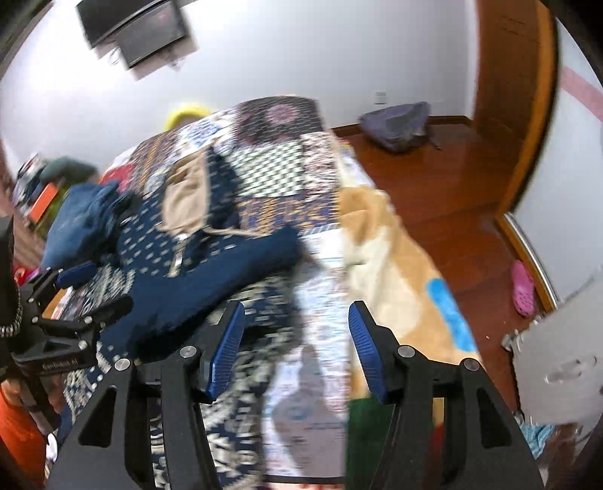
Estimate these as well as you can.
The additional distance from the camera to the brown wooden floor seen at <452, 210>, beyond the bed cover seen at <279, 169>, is 425 mm.
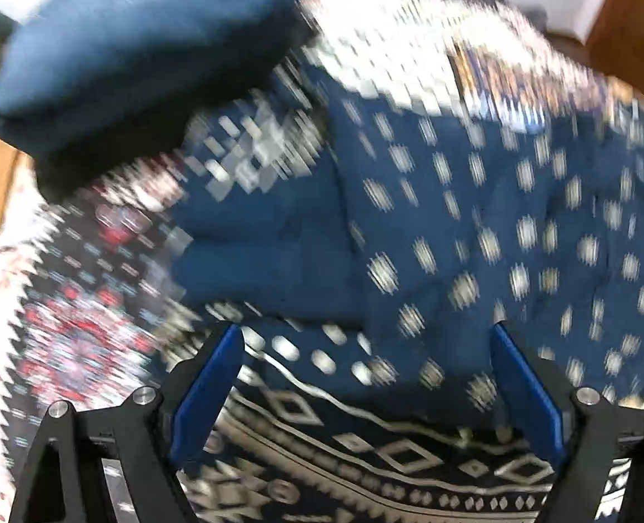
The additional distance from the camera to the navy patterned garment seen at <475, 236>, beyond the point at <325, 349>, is 24 mm.
